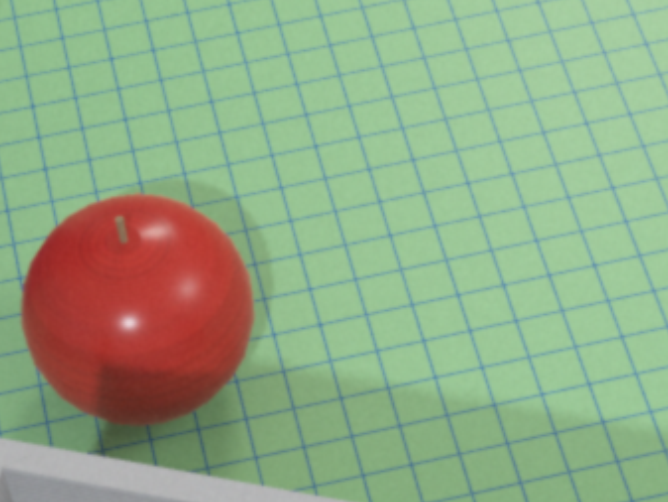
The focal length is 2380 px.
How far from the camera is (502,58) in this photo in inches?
34.97

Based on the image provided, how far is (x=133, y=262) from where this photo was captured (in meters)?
0.744

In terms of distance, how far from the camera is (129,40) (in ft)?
2.975

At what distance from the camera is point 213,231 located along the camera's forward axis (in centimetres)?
76.5
